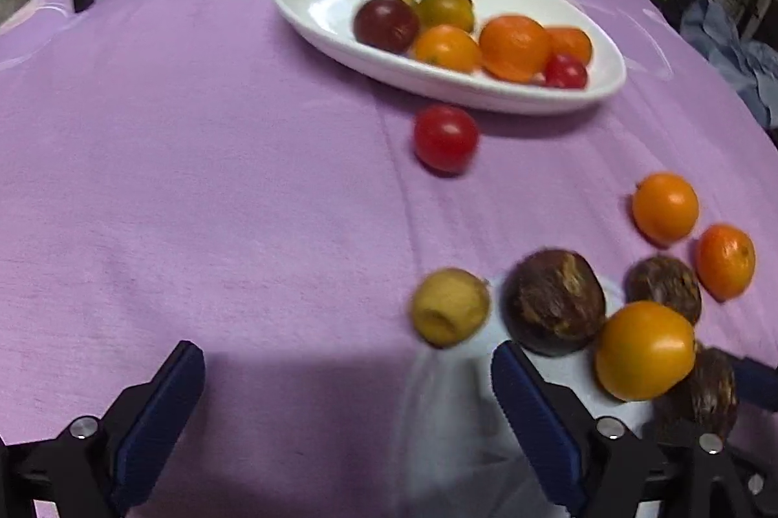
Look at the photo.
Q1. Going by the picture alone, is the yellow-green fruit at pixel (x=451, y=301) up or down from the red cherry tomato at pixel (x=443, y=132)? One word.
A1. down

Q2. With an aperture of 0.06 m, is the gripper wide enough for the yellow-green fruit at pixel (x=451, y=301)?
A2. yes

